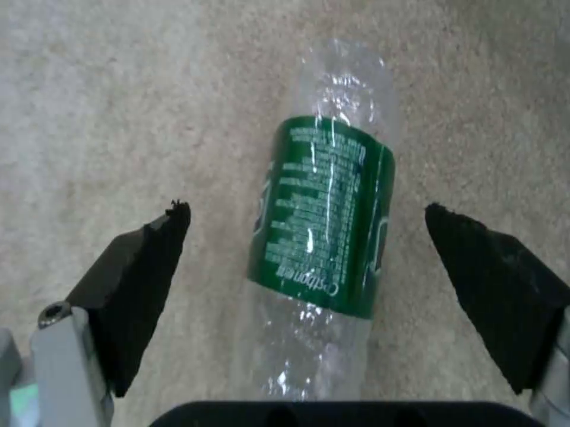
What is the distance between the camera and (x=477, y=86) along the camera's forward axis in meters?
0.194

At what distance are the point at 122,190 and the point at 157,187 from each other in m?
0.024

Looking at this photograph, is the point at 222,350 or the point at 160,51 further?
the point at 160,51

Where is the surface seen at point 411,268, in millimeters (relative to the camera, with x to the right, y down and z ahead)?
(76, 24, 175)

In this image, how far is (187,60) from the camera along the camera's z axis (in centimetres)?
20.9

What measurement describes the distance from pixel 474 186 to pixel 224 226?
0.159 meters

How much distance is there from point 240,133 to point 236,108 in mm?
15

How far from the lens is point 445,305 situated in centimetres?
17.0

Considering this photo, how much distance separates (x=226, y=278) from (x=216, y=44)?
0.128 meters

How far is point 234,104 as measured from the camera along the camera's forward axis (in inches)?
7.90

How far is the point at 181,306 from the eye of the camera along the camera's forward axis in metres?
0.177

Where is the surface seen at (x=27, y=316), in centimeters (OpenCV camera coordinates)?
(-16.3, 4.7, 18.1)

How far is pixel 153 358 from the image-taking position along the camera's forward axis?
6.81 inches

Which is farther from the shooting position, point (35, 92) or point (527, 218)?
point (35, 92)

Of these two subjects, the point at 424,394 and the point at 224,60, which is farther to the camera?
the point at 224,60

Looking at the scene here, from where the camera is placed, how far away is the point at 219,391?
6.60 inches

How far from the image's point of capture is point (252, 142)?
0.639 ft

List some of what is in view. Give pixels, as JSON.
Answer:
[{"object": "bottle", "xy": [323, 214]}]
